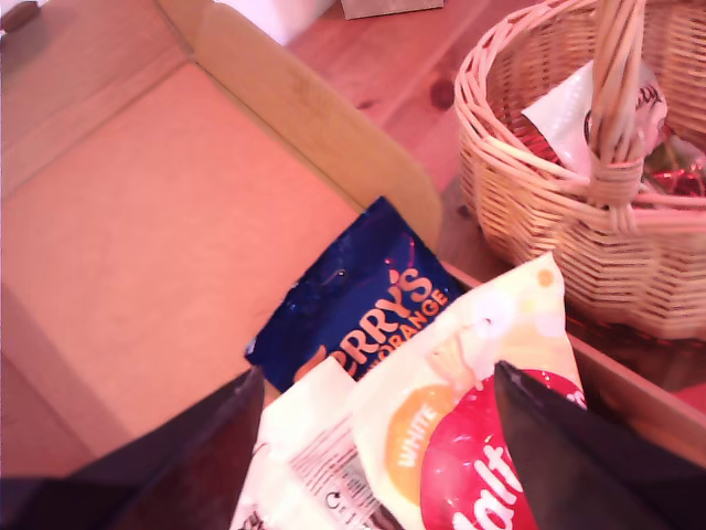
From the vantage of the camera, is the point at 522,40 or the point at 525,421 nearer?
the point at 525,421

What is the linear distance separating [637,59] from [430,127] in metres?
0.281

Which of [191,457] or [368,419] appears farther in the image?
[368,419]

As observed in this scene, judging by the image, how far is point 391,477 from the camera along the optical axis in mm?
204

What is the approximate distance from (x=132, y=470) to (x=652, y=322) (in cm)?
25.9

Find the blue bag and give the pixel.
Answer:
[359, 298]

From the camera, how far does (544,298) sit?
23.0 cm

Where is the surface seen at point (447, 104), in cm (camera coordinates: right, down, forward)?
(7.8, -15.0, 45.1)

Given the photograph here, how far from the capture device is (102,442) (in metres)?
0.260

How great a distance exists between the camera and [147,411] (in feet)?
0.873

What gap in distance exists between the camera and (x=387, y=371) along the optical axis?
0.707 feet

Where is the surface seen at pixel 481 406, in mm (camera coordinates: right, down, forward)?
(51, 57, 209)

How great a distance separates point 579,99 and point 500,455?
0.197 m

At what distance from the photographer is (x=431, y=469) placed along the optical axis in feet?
0.666

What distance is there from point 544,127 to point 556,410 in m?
0.204

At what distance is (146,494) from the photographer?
0.078m

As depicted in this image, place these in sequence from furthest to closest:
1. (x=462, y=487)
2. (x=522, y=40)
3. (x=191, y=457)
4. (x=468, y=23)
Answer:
(x=468, y=23) > (x=522, y=40) > (x=462, y=487) > (x=191, y=457)

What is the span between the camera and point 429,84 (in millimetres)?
474
